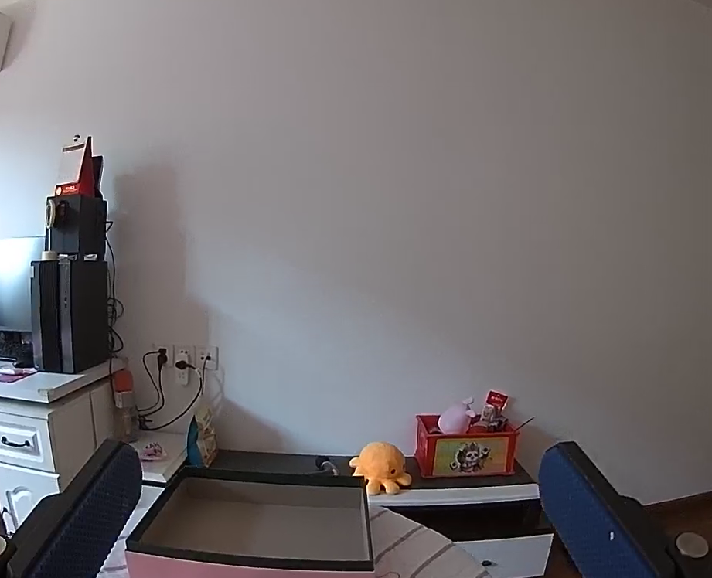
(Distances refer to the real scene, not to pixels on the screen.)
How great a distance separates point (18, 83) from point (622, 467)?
3.189 metres

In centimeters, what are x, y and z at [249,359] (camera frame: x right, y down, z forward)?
(-38.0, 25.1, 166.3)

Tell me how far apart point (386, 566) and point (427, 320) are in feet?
3.993

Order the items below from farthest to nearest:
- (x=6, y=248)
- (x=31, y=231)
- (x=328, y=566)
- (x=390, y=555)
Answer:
(x=31, y=231) → (x=6, y=248) → (x=390, y=555) → (x=328, y=566)

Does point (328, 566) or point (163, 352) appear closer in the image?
point (328, 566)

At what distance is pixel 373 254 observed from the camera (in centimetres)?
168.5

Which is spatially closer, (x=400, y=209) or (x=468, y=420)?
(x=468, y=420)

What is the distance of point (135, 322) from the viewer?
164.5 centimetres

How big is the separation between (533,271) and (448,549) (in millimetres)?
1344

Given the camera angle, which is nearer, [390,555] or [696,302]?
[390,555]

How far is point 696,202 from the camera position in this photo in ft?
5.724

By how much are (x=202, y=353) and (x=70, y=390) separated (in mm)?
529

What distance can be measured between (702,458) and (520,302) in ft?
4.299

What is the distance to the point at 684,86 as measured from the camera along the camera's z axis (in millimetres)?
1736

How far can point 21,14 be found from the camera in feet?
5.317

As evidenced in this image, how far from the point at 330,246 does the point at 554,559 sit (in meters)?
1.487

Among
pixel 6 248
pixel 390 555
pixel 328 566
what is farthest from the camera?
pixel 6 248

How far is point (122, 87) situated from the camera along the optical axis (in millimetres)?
1647

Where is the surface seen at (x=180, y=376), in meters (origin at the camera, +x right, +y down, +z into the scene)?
(-0.637, 0.316, 1.633)

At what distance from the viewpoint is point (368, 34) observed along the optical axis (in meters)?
1.690

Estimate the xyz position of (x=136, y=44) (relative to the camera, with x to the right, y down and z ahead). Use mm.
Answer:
(-899, -1034, 1649)

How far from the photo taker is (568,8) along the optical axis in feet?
5.632

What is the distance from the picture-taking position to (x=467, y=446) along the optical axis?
58.60 inches
